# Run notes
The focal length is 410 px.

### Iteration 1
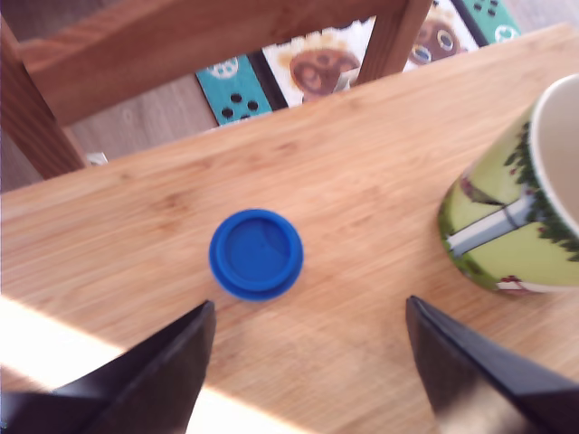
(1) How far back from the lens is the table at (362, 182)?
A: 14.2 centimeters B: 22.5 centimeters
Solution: B
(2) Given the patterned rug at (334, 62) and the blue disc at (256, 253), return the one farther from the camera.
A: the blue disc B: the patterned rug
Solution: B
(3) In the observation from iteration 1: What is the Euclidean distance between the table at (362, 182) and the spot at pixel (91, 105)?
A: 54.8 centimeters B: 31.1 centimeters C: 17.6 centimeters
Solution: C

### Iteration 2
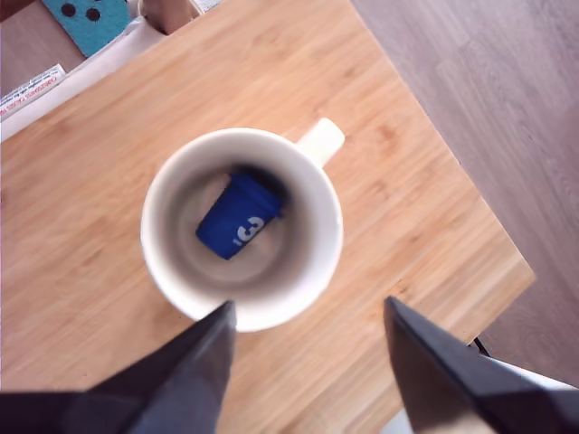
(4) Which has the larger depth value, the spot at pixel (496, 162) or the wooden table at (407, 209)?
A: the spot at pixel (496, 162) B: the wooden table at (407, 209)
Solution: A
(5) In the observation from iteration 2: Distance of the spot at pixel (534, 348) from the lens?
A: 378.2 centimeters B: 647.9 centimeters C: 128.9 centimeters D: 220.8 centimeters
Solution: C
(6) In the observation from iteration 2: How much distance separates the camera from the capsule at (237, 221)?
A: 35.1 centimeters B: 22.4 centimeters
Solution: B
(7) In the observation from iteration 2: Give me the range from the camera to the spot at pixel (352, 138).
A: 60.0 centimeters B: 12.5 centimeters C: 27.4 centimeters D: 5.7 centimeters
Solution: C
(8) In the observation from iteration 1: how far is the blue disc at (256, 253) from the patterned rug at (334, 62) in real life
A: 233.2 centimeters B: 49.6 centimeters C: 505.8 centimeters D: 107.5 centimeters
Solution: D
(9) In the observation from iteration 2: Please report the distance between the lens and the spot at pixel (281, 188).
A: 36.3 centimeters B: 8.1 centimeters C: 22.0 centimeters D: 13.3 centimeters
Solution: C
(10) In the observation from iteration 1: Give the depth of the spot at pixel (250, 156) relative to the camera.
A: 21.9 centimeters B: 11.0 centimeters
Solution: A
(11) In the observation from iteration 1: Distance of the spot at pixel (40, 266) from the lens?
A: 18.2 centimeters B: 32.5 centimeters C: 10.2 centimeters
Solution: A
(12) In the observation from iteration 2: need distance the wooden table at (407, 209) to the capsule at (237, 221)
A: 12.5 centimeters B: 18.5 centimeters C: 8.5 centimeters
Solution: A
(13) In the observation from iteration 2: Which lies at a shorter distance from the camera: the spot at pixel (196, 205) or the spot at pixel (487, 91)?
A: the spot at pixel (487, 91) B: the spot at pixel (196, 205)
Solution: B
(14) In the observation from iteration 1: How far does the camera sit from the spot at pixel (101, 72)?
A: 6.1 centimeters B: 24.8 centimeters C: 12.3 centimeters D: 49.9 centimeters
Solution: B
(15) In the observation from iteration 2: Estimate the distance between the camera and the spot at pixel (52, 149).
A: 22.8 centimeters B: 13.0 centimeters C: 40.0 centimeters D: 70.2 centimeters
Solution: A
